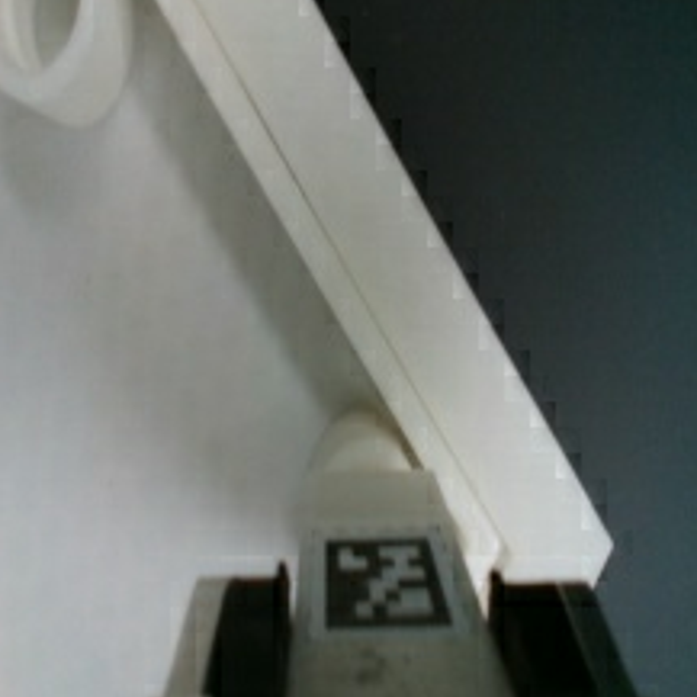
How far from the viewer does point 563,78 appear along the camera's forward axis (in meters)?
0.158

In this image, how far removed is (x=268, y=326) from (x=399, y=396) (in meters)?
0.045

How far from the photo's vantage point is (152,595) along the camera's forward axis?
0.506 feet

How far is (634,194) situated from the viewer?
16.1cm

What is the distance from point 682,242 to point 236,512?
15.0cm

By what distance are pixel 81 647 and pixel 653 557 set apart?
18.1 cm

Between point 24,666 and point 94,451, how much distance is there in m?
0.043

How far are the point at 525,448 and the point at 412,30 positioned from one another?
7.7 centimetres

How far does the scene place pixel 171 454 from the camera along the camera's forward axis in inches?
6.01

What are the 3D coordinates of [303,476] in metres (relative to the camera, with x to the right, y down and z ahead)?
(-0.014, 0.022, 0.155)

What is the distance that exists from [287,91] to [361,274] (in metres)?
0.031

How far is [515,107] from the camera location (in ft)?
0.516

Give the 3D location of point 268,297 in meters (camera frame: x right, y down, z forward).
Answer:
(-0.024, -0.009, 0.152)

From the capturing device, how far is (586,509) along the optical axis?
13.3cm

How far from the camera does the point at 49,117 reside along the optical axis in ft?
0.441

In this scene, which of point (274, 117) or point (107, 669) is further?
point (107, 669)

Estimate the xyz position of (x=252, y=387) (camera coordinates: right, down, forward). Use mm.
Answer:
(-29, 7, 153)

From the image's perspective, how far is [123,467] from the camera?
0.499 feet

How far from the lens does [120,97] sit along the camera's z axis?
14.7cm

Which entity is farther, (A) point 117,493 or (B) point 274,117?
(A) point 117,493

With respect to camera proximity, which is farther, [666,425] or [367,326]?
[666,425]
